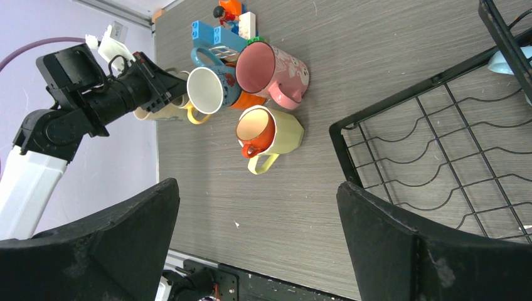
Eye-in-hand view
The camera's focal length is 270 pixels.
Operator: Were the photo printed and hung upside down on a wall, which of the orange mug @ (255, 126) or the pink mug @ (272, 73) would be seen nearer the floor?
Robot: The pink mug
Operator: With y measured upward from the image's bottom edge, which of the pink mug @ (272, 73) or the orange mug @ (255, 126) comes first when sorting by y descending?
Robot: The pink mug
